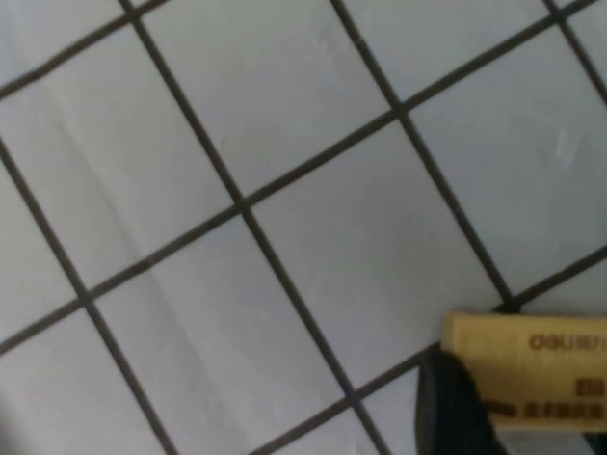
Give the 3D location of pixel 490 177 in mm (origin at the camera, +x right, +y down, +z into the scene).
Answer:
(45, -12, 141)

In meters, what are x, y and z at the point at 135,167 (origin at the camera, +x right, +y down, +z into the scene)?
(-0.041, -0.015, 0.142)

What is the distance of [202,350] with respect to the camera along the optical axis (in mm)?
140

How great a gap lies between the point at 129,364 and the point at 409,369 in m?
0.066

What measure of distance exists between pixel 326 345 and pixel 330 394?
0.011 meters

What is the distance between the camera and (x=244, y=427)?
136 mm

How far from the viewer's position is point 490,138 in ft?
0.467

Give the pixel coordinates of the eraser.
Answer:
[536,368]

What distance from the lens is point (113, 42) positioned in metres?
0.143

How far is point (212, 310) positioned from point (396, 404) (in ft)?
0.160

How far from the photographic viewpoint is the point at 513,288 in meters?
0.138

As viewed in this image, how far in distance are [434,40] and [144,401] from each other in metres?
0.111

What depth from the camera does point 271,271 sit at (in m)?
0.140

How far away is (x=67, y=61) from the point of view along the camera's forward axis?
0.470 feet

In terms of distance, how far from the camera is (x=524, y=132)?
0.142 meters
